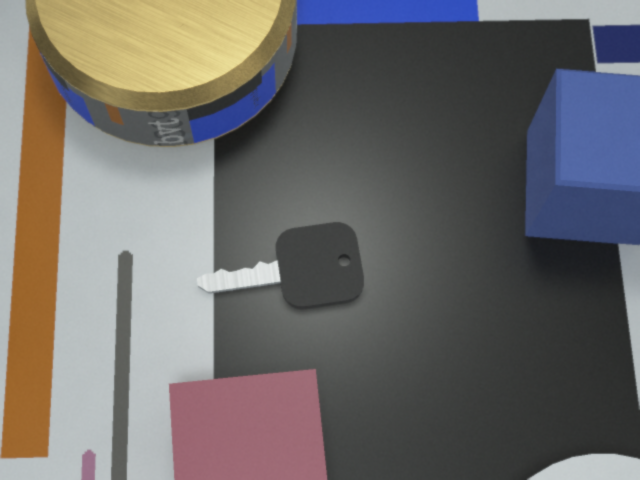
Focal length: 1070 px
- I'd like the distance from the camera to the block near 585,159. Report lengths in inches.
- 12.0 inches
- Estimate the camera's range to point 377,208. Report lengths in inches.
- 13.7 inches
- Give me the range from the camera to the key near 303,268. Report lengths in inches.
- 13.3 inches
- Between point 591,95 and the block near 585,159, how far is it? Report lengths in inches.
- 0.8 inches
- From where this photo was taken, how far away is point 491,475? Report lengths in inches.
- 12.6 inches
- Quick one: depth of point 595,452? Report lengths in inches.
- 12.7 inches
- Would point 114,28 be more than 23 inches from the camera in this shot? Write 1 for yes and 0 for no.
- 0
